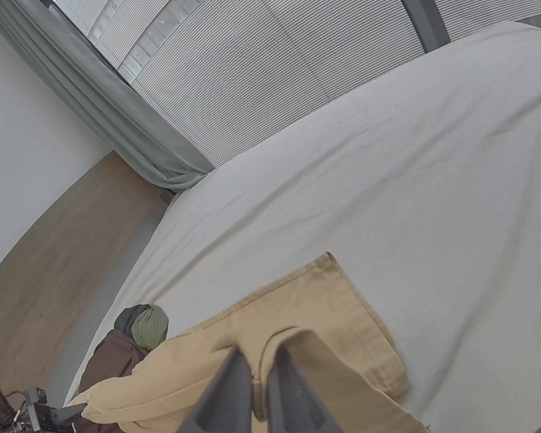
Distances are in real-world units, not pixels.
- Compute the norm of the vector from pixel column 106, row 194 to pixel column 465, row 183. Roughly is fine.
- 54 inches
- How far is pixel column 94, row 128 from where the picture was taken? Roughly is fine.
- 41 inches
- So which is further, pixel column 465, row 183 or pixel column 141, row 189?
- Pixel column 141, row 189
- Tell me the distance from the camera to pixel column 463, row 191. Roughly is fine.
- 11 inches
